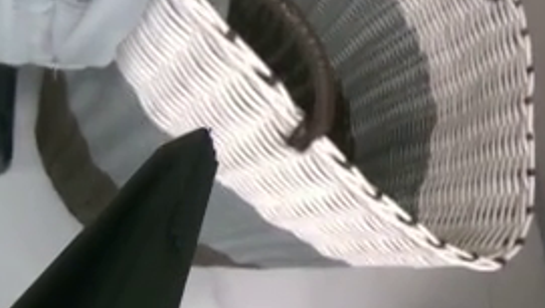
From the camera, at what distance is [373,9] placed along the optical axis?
2.426 feet

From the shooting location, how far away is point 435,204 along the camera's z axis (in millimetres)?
644

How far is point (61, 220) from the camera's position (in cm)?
80.9

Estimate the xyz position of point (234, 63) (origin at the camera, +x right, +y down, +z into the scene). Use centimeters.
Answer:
(-2.2, -5.8, 43.6)

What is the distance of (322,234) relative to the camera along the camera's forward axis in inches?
21.60

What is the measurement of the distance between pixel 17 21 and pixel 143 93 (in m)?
0.098

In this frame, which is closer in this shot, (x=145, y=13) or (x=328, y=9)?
(x=145, y=13)

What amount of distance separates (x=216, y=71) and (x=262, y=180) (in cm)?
10.3

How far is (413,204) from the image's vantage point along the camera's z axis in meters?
0.670

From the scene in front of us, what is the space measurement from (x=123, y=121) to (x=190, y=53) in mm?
149

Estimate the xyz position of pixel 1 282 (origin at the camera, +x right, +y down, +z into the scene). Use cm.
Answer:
(-28.3, 13.9, 76.7)

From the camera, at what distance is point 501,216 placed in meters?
0.558

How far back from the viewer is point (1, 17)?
47.4 cm

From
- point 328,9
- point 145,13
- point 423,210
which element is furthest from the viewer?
point 328,9

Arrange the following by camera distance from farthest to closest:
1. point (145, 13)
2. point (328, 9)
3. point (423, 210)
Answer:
point (328, 9)
point (423, 210)
point (145, 13)

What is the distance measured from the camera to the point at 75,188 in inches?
29.40

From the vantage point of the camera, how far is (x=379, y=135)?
2.533 feet

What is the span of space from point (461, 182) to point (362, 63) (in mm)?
228

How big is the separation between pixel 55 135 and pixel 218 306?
29.0 cm

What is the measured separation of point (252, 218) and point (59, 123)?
243 millimetres

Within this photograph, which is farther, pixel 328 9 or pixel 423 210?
pixel 328 9

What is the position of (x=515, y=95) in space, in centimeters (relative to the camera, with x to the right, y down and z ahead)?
(22.7, -5.5, 58.1)
